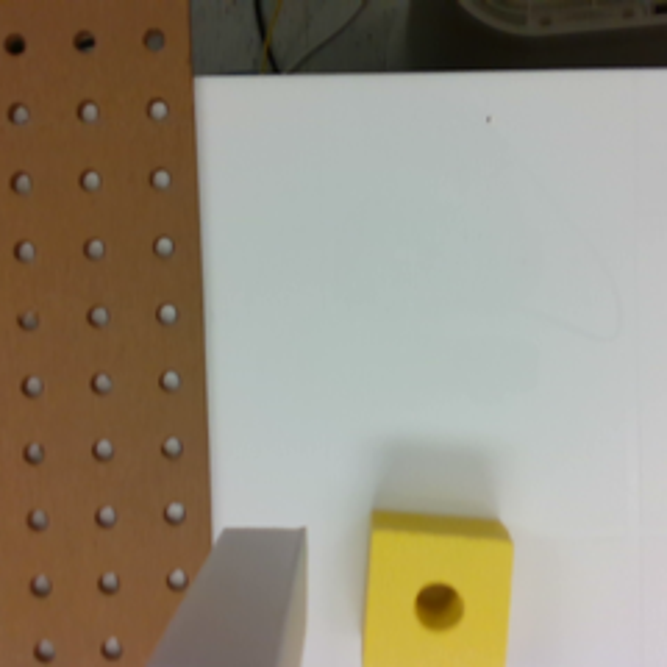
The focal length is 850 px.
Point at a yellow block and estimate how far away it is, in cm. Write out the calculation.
Pixel: (437, 587)
Edges: (367, 588), (508, 597)
Size in the image = √((508 - 367)² + (597 - 588)²) = 141 px
Physical size ≈ 4.8 cm
Distance from the camera = focal length · physical size / size in the image = 850 · 4.8 / 141 = 28.9 cm
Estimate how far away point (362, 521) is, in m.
0.318
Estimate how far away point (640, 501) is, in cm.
31.7
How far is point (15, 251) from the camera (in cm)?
31.8
